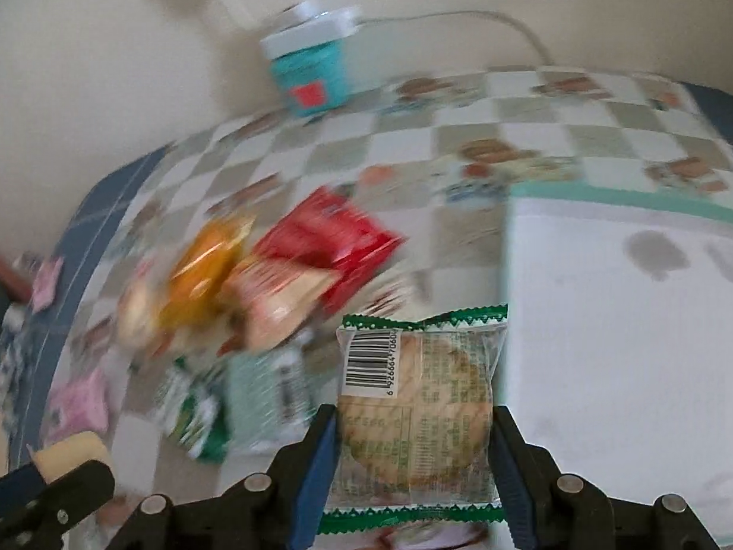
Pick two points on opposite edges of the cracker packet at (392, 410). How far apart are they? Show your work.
Physical size ≈ 4.8 cm
Opposite edges: (337, 407), (491, 416)
Size in pixels = √((491 - 337)² + (416 - 407)²) = 154 px
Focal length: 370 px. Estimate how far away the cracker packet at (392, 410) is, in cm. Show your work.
Depth = focal length × physical size / size in pixels = 370 × 4.8 / 154 = 11.5 cm
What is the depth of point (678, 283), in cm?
20.5
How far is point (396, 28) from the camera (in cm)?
35.7
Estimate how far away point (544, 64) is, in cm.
38.5
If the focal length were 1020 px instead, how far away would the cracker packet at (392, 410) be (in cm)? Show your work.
Depth = focal length × physical size / size in pixels = 1020 × 4.8 / 154 = 31.8 cm
